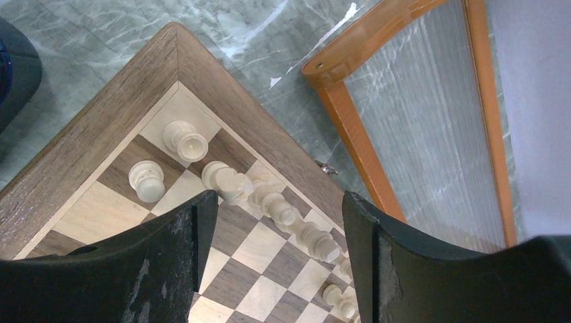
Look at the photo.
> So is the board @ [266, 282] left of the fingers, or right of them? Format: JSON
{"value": "left"}
